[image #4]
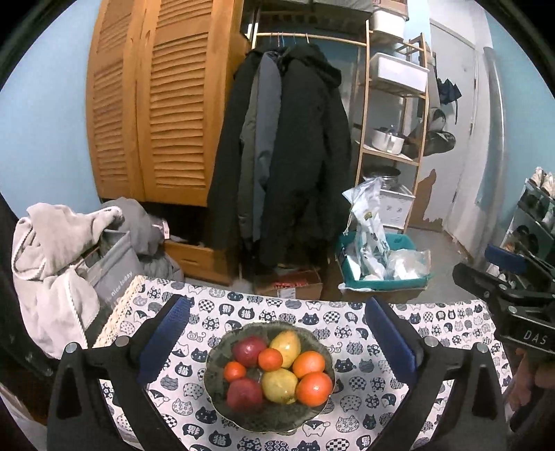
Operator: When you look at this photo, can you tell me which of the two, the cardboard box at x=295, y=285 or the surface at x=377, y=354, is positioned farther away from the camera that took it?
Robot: cardboard box at x=295, y=285
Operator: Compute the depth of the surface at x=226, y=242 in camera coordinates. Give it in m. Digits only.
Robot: 0.735
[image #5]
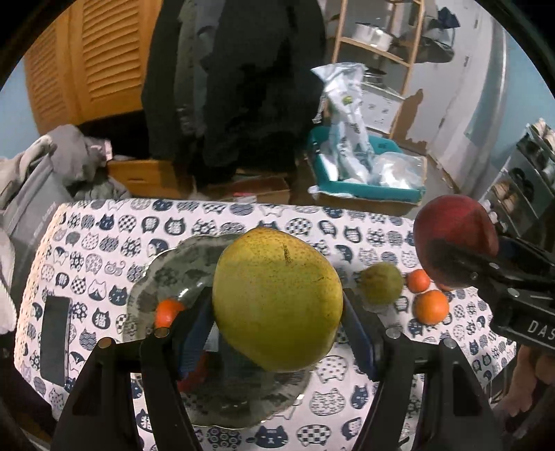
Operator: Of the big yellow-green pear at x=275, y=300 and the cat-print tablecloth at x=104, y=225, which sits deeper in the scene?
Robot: cat-print tablecloth
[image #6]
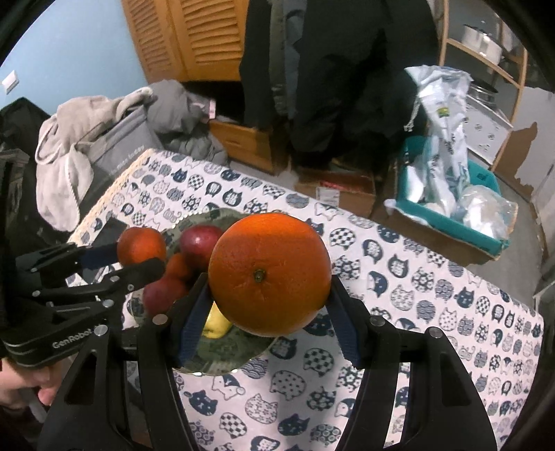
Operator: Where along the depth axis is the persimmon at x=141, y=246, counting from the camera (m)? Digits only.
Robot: 0.144
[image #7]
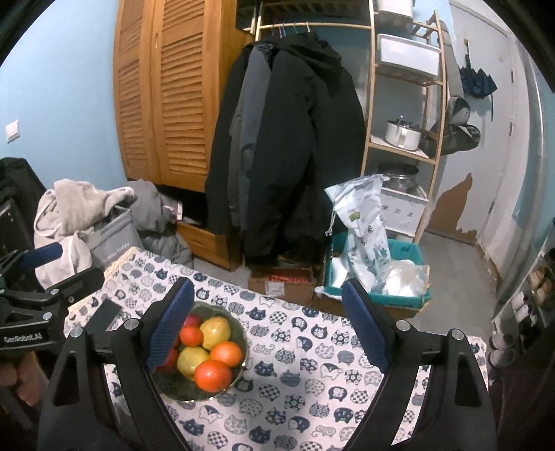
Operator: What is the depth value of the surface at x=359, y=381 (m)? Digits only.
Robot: 0.325
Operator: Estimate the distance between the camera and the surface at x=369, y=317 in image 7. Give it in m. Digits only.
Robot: 0.079
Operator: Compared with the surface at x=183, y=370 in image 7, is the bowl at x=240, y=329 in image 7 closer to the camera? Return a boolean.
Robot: false
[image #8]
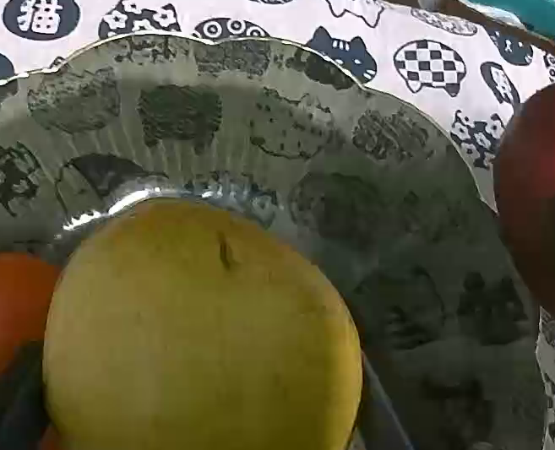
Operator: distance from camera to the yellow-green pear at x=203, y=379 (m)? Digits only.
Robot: 0.083
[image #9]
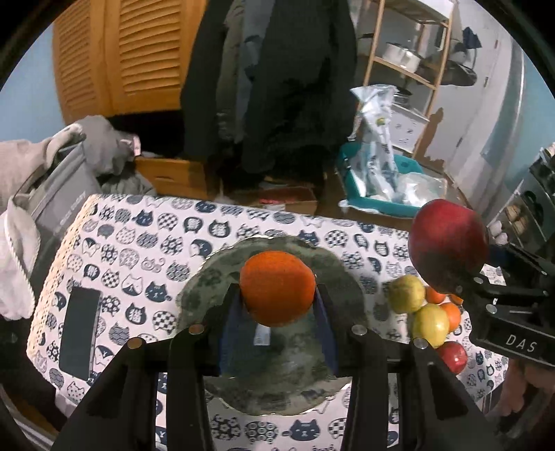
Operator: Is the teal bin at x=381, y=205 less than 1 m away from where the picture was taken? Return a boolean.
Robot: true
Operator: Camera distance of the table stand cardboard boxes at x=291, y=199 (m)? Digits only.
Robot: 0.760
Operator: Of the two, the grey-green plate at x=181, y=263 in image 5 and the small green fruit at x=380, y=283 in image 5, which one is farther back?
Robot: grey-green plate
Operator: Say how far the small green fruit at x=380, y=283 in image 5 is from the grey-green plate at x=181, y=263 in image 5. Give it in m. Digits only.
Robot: 0.289
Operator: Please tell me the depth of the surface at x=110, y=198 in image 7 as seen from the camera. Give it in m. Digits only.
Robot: 0.677
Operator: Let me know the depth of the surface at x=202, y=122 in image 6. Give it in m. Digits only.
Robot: 0.833
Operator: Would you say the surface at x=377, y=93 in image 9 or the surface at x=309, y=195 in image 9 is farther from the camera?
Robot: surface at x=309, y=195 in image 9
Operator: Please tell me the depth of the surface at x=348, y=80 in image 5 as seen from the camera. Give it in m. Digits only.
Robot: 0.442
